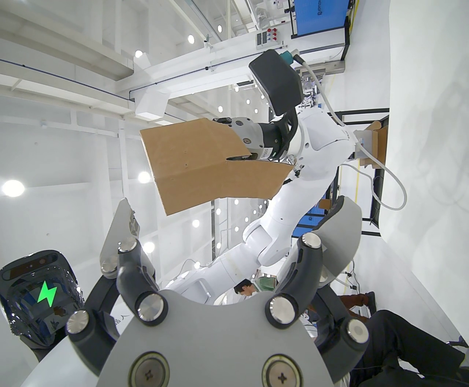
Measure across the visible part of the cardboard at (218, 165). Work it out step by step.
True size ~ 9.8 cm
Endpoints: (211, 121), (224, 197)
Size in the image = sqrt((224 - 211)**2 + (197 - 121)**2) = 77 px
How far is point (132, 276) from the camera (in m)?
0.072
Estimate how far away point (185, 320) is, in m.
0.056
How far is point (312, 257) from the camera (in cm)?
7.5
